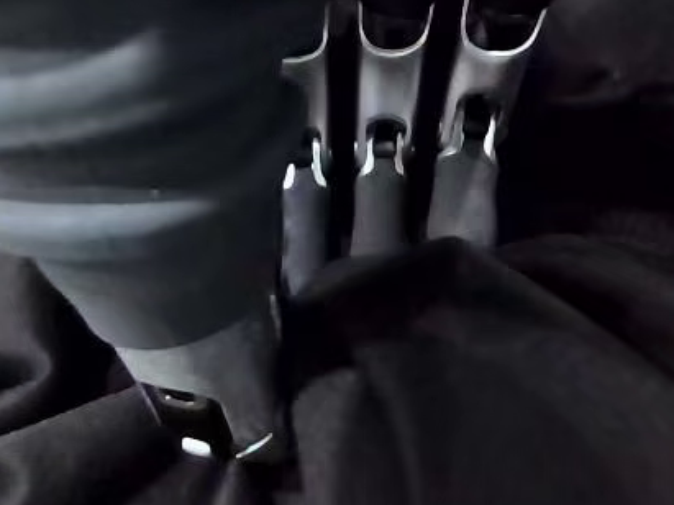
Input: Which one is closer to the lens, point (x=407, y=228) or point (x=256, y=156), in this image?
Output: Point (x=256, y=156).
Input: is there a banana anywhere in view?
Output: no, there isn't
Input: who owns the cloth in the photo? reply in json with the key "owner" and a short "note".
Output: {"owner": null, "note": "can't tell who owns it from a photo"}
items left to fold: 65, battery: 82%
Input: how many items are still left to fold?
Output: 65 items
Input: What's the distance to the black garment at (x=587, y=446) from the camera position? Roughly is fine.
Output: 3 inches.
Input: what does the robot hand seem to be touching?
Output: dark, crumpled fabric
